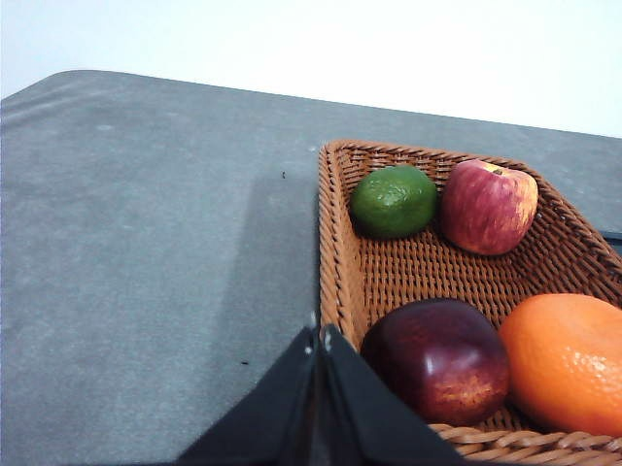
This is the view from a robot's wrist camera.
**Question:** How much jaw opening does the green fruit require in cm?
**Answer:** approximately 7.1 centimetres

**Question:** What's the camera depth reading for the green fruit in cm?
**Answer:** approximately 33.5 centimetres

**Question:** What's the distance from my viewpoint to the red-yellow apple at [489, 201] in cm?
**Answer:** approximately 32.8 centimetres

**Question:** Report the point-to-point distance between the green fruit at [394, 199] and the wicker basket at [367, 276]. Use cm.
**Answer:** approximately 6.2 centimetres

